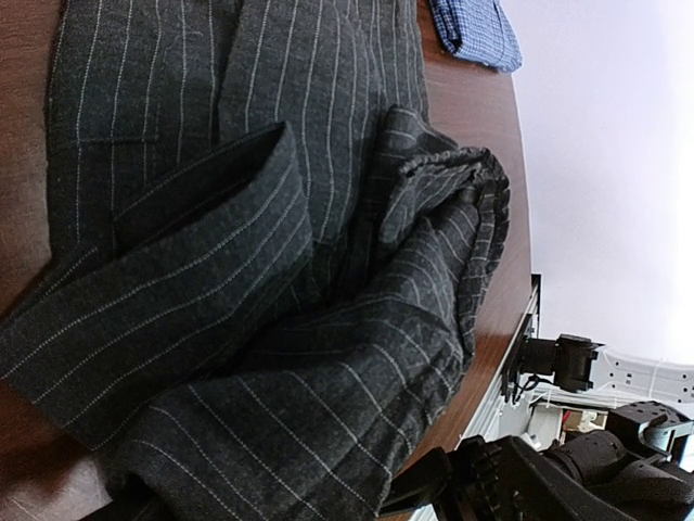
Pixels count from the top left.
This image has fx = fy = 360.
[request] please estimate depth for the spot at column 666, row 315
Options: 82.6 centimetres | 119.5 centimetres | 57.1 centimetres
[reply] 57.1 centimetres
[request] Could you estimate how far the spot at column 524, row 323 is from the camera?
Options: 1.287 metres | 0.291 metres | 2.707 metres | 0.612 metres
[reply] 0.612 metres
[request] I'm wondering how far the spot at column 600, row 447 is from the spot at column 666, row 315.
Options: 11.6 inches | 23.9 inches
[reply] 23.9 inches
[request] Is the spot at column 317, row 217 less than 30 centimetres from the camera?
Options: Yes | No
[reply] Yes
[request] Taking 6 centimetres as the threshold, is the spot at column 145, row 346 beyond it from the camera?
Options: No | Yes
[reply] Yes
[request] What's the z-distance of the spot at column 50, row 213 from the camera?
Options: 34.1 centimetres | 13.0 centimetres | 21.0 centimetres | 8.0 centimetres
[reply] 8.0 centimetres
